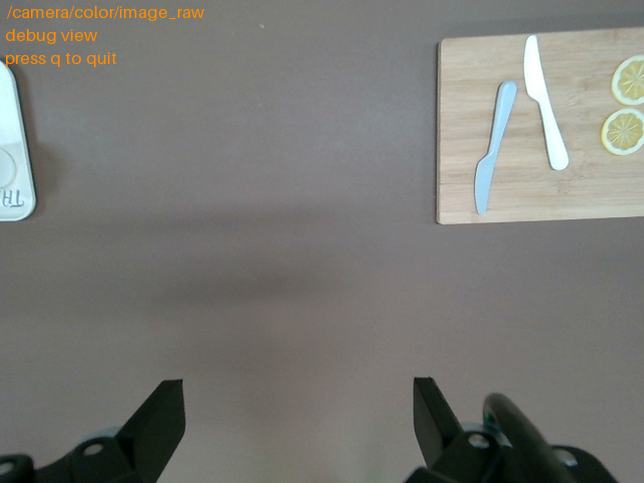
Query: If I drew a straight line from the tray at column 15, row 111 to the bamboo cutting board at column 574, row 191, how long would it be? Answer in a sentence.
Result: My estimate is 76.7 cm.
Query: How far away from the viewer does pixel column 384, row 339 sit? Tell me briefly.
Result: 58.9 cm from the camera.
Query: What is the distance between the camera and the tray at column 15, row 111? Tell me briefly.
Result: Approximately 52.4 cm.
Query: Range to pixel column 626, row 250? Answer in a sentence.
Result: That's 55.1 cm.
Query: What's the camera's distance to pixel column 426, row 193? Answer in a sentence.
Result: The depth is 54.3 cm.
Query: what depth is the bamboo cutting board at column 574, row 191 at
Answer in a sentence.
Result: It's 52.6 cm away.
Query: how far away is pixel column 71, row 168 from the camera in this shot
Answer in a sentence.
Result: It's about 54.6 cm away.
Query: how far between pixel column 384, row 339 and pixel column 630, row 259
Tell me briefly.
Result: 37.1 cm
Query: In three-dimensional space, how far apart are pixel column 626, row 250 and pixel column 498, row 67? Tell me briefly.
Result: Approximately 31.9 cm.
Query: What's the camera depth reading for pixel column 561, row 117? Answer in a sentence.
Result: The depth is 50.7 cm.
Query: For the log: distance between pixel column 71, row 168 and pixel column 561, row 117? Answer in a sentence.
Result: My estimate is 67.3 cm.
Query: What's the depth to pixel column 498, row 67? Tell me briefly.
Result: Maybe 49.7 cm.
